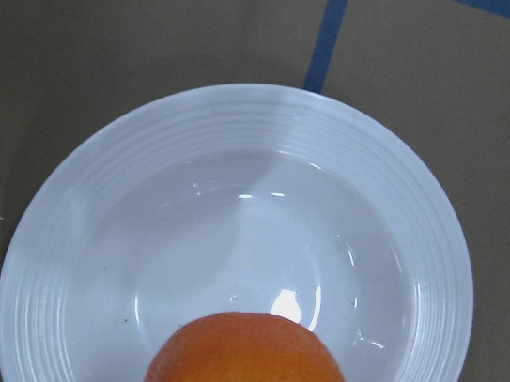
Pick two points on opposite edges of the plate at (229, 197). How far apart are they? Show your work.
Actual span ≈ 20.8 cm
Edges: (9, 247), (466, 247)
Apparent span = 466 − 9 = 457 px
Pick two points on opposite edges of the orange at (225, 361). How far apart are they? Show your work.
Actual span ≈ 6.7 cm
Edges: (152, 361), (334, 361)
Apparent span = 334 − 152 = 182 px
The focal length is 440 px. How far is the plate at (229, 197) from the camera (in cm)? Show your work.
Distance from the camera = focal length × actual span ÷ apparent span = 440 × 20.8 ÷ 457 = 20.0 cm
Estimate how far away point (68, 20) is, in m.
0.211
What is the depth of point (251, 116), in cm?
19.1
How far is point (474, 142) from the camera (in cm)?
24.0
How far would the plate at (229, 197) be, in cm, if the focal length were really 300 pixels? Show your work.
Distance from the camera = focal length × actual span ÷ apparent span = 300 × 20.8 ÷ 457 = 13.7 cm
